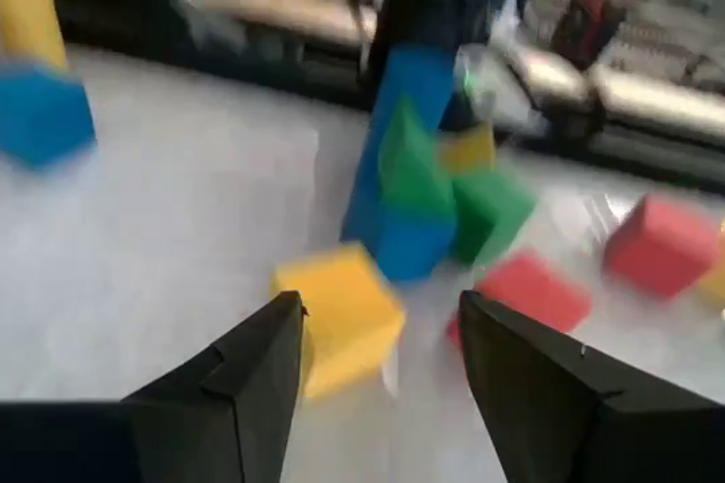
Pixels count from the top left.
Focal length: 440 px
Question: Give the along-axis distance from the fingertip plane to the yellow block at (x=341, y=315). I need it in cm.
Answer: 1.3 cm.

